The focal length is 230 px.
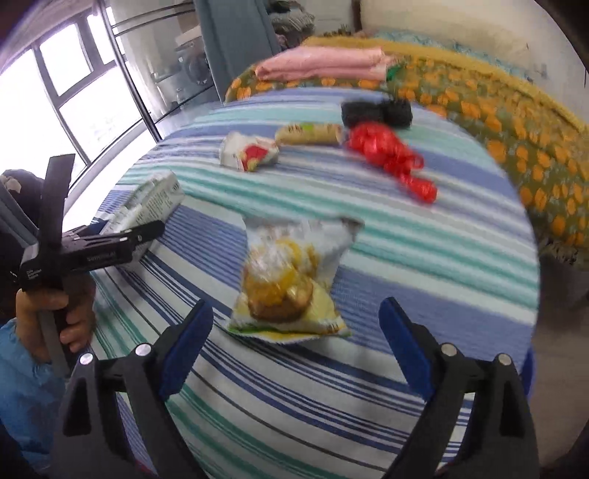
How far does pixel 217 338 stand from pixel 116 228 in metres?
0.163

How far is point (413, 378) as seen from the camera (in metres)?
0.067

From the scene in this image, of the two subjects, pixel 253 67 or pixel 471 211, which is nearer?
pixel 471 211

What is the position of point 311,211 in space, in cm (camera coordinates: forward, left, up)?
(20.5, -1.6, 3.0)

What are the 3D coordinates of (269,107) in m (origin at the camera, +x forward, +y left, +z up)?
(0.388, 0.049, 0.268)

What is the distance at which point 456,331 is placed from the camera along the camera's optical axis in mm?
120

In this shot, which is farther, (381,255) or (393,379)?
(381,255)

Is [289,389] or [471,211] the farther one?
[471,211]

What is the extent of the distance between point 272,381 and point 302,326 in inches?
2.08

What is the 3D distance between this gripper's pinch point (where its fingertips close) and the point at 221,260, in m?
0.090

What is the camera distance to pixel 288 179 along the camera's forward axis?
239 millimetres

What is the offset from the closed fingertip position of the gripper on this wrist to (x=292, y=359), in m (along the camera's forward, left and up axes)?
(0.004, 0.002, -0.038)

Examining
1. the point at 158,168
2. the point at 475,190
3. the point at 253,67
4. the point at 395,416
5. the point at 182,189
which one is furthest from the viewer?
the point at 253,67

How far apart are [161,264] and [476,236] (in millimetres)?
303

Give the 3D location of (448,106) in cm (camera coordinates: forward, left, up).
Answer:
(32.5, -32.3, 28.6)

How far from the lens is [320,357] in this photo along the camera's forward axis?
13.1cm

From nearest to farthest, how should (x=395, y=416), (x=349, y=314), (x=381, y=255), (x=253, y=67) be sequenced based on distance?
1. (x=395, y=416)
2. (x=349, y=314)
3. (x=381, y=255)
4. (x=253, y=67)

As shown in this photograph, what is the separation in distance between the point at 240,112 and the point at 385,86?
12.65 inches

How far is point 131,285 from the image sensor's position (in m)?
0.189

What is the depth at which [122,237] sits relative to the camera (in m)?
0.156

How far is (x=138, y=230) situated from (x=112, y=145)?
2.973m

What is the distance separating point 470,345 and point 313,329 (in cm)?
11.8

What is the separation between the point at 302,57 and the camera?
437 millimetres

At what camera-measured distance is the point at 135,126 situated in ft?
6.932

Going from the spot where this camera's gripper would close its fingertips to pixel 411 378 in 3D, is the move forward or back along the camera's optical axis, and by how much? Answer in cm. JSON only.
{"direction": "back", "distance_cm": 6.0}

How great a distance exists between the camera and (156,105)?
2130 millimetres

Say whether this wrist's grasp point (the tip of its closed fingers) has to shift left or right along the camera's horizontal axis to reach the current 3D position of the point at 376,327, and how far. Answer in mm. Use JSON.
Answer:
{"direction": "right", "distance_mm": 54}
